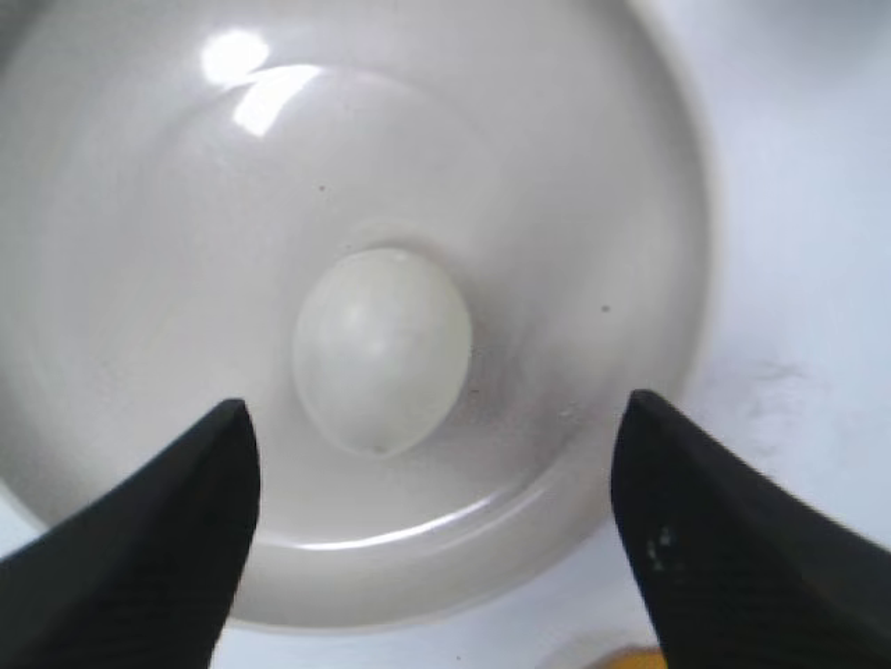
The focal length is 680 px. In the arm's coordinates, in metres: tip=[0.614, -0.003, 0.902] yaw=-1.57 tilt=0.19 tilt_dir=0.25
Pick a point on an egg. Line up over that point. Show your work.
Egg: at (383, 350)
Spot straight below the gripper: (450, 314)
Error right in the picture ≈ -0.021 m
Error up in the picture ≈ -0.013 m
Picture right, in the arm's axes = (cos(yaw), sin(yaw)) = (cos(-1.57), sin(-1.57)) = (0.001, -1.000)
Picture up, in the arm's axes = (-sin(yaw), cos(yaw)) = (1.000, 0.001)
Move = error right × picture right + error up × picture up = -0.021 × (0.001, -1.000) + (-0.013) × (1.000, 0.001) = (-0.013, 0.021) m
Goal = tip + move = (0.614, -0.003) + (-0.013, 0.021) = (0.601, 0.018) m
Distance to move = √((-0.013)² + 0.021²) = 0.025 m
Lined up to begin with (within 0.02 m)? 0.025 ≥ 0.02, so no
